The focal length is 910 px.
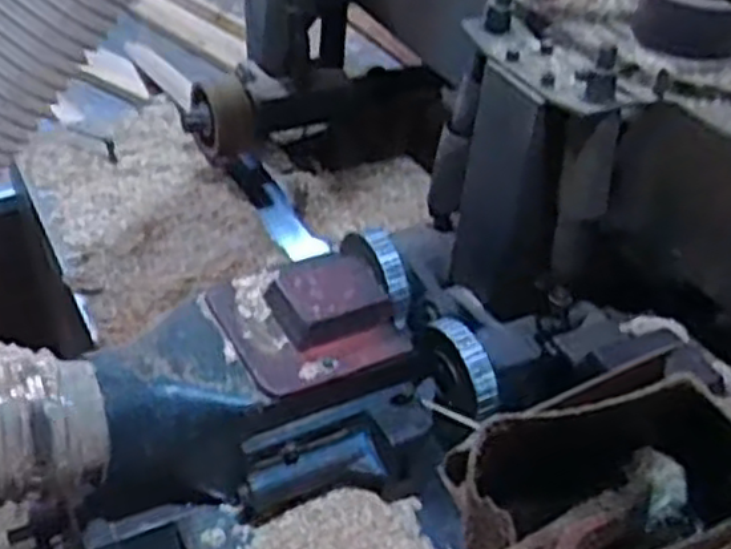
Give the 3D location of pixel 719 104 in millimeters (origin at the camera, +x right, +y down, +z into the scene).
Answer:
(297, -144, 788)

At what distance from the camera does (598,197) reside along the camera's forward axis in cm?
79.8

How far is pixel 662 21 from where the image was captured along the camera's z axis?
2.729 feet

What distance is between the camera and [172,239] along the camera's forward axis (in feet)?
3.60

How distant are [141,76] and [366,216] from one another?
2.150 feet

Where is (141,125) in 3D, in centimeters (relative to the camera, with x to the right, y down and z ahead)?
(-32.4, -21.5, 129.5)

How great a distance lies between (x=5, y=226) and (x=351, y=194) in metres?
0.54

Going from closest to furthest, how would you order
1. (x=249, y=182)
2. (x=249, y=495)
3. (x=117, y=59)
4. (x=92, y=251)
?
1. (x=249, y=495)
2. (x=92, y=251)
3. (x=249, y=182)
4. (x=117, y=59)

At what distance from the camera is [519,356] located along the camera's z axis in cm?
84.3

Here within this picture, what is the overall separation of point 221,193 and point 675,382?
2.388 feet

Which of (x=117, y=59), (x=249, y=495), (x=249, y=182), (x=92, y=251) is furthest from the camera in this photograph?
(x=117, y=59)

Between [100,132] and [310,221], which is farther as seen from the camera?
[100,132]

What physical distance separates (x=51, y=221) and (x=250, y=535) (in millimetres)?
523

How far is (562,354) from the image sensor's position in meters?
0.82

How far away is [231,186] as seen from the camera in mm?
1191

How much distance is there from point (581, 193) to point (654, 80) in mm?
114

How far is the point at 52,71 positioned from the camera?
2.081 feet

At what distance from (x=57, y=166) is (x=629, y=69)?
2.472 ft

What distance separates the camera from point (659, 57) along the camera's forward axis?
0.84 meters

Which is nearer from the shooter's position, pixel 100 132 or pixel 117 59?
pixel 100 132

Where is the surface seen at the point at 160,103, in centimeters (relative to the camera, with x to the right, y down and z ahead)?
(-30.9, -25.8, 134.7)

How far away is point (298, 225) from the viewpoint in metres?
1.16

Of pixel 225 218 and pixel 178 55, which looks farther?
pixel 178 55
